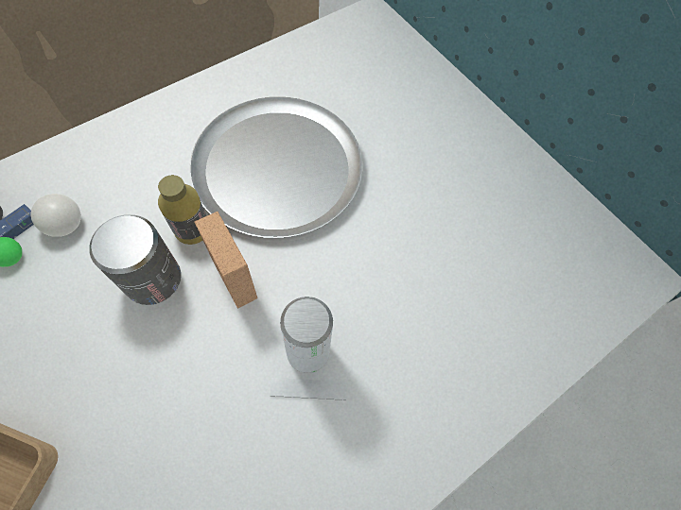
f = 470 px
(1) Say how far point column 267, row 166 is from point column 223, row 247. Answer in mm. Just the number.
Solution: 216
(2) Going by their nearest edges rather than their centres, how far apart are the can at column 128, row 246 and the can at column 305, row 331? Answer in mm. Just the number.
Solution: 163
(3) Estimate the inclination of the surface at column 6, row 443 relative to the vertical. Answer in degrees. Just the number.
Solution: 90
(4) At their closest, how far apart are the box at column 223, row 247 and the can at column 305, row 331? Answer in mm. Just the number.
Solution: 71
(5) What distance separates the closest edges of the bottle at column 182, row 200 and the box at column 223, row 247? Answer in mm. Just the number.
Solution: 34
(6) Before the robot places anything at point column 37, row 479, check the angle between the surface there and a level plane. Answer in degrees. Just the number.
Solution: 90
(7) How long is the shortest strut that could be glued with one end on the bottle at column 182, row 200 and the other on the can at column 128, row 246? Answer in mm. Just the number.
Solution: 25
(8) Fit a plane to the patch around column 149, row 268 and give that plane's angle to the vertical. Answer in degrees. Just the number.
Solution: 0
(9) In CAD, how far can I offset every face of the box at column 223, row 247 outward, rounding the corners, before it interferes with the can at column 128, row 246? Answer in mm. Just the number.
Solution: 42
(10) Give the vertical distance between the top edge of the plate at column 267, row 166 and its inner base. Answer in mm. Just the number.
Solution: 14
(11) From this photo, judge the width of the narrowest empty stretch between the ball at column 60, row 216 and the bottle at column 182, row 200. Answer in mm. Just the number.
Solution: 117
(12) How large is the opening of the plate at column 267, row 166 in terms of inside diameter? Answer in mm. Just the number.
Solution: 248
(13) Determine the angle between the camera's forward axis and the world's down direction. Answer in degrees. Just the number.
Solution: 25
